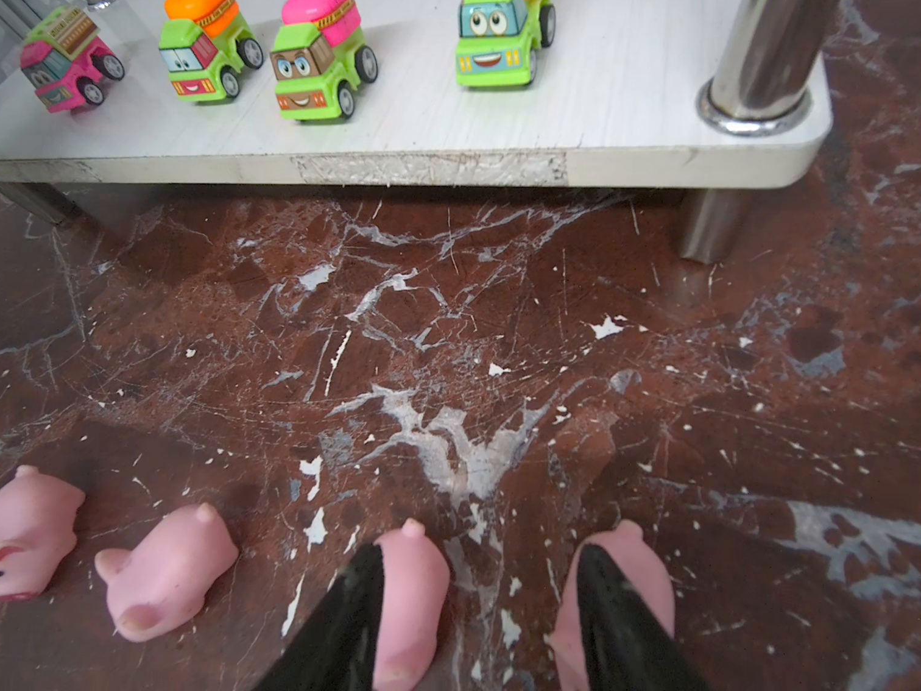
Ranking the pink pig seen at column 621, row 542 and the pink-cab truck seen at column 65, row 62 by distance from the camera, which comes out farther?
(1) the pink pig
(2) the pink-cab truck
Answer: (2)
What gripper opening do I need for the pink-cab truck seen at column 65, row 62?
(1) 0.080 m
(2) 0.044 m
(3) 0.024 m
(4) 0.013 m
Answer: (2)
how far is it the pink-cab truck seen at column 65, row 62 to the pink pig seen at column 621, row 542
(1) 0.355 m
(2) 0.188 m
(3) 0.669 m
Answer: (1)
